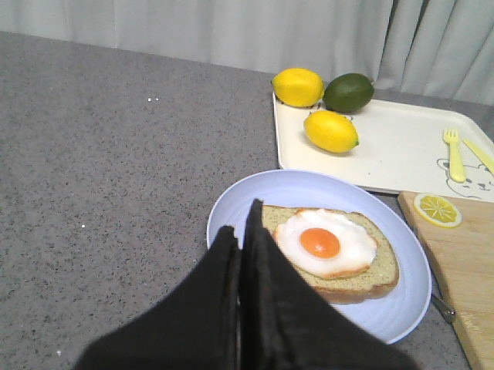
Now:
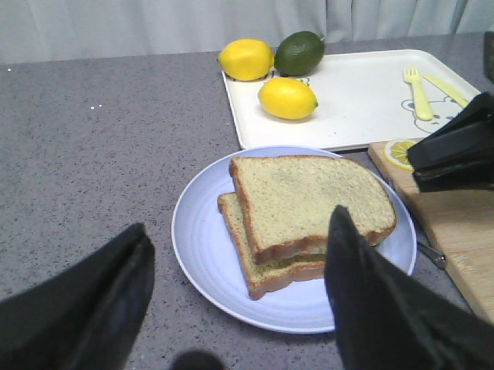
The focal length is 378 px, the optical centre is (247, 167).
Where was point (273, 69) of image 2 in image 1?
[321, 101]
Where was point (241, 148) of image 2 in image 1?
[279, 167]
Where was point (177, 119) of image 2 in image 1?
[224, 127]
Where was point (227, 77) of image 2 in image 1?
[276, 99]
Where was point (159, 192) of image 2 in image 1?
[197, 189]
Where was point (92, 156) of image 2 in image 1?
[142, 142]
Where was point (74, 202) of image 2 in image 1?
[120, 180]
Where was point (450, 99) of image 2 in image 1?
[484, 167]
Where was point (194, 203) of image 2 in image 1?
[229, 207]
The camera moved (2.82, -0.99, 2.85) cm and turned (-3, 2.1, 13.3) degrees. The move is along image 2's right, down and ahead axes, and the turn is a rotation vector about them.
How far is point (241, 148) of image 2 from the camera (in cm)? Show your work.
In image 1: (279, 167)
Lens distortion: small
With the camera's turn undone = (279, 167) rotated by (3, -2.1, -13.3) degrees = (262, 142)
Disparity in x = 262 - 241 = 21 px
Pixels from centre = 262 - 247 = 15 px
Depth = (focal length × move right - pixels from centre × move ahead) / disparity = (378 × 2.82 - 15 × 2.85) / 21 = (1065.96 - 42.75) / 21 = 1023.21 / 21 = 48.7 cm
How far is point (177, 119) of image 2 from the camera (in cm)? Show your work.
In image 1: (224, 127)
Lens distortion: small
With the camera's turn undone = (224, 127) rotated by (3, -2.1, -13.3) degrees = (199, 115)
Disparity in x = 199 - 177 = 22 px
Pixels from centre = 199 - 247 = -48 px
Depth = (focal length × move right - pixels from centre × move ahead) / disparity = (378 × 2.82 - (-48) × 2.85) / 22 = (1065.96 - (-136.8)) / 22 = 1202.76 / 22 = 54.7 cm
